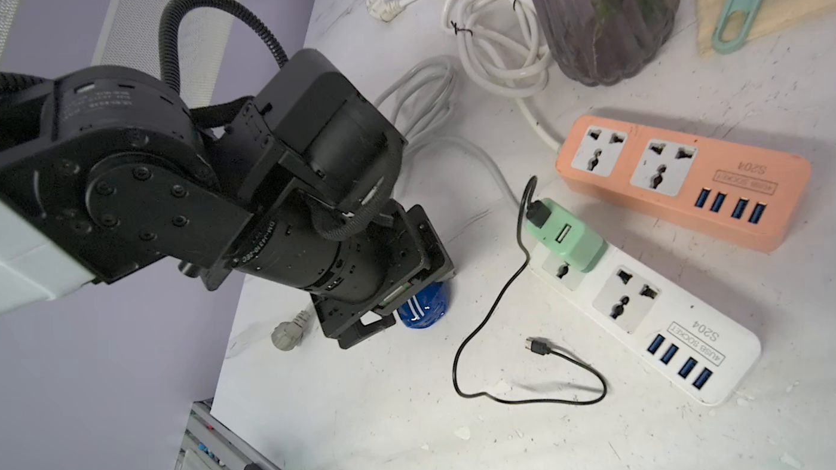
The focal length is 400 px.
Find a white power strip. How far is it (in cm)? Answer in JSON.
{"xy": [692, 345], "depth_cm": 24.8}
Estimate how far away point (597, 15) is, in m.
0.292
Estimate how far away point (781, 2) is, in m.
0.280
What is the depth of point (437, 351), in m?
0.400
